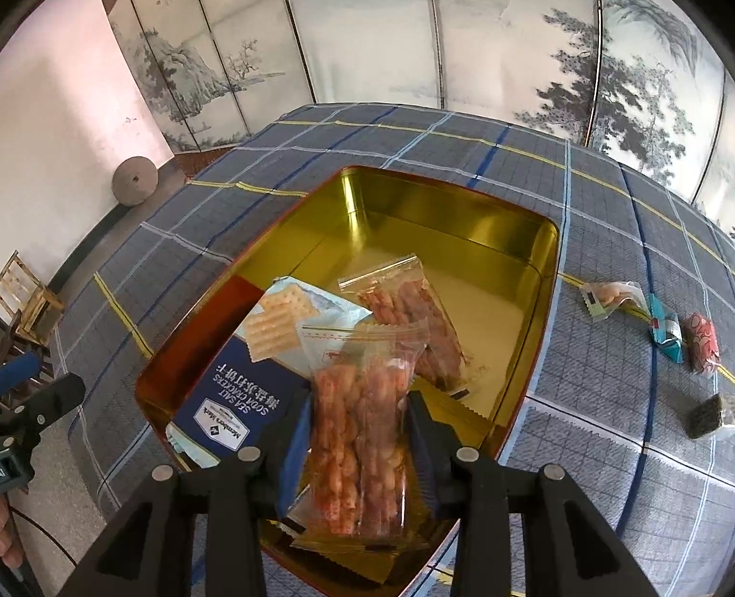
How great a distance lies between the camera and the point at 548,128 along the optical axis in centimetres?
67.5

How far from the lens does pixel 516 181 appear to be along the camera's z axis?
0.282m

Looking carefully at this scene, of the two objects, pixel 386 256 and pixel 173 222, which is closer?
pixel 386 256

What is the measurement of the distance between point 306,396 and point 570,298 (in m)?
0.195

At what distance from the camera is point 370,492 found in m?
0.085

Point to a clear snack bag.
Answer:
(362, 419)

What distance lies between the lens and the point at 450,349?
153mm

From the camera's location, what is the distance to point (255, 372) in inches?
5.31

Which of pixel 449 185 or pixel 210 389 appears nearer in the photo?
pixel 210 389

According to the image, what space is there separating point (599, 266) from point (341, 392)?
0.239 m

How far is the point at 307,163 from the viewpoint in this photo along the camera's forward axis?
0.354 meters

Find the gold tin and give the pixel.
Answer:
[546, 284]

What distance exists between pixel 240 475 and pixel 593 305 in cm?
23.2

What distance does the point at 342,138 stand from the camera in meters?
0.397

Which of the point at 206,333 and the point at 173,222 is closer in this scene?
the point at 206,333

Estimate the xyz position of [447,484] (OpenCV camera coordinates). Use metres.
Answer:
(0.022, 0.048, 0.065)

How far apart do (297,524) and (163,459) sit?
0.387 feet

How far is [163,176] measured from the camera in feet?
7.337

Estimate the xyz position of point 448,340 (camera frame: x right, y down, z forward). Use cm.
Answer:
(4.4, 2.2, 15.6)
